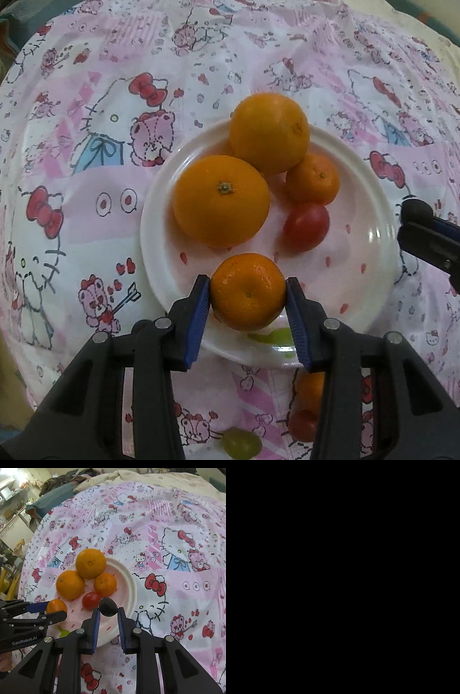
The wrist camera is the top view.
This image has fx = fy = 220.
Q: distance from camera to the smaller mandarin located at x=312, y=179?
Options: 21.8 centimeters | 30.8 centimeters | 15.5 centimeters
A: 15.5 centimeters
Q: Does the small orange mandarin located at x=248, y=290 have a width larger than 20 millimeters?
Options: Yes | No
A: Yes
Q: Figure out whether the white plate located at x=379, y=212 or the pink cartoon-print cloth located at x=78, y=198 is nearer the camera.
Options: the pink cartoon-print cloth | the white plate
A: the pink cartoon-print cloth
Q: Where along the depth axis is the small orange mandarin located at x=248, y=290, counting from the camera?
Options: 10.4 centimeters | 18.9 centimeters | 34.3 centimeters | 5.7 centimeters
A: 10.4 centimeters
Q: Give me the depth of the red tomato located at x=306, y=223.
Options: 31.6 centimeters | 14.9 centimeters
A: 14.9 centimeters
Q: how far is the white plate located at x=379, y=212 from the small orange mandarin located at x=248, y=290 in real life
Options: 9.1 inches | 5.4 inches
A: 5.4 inches
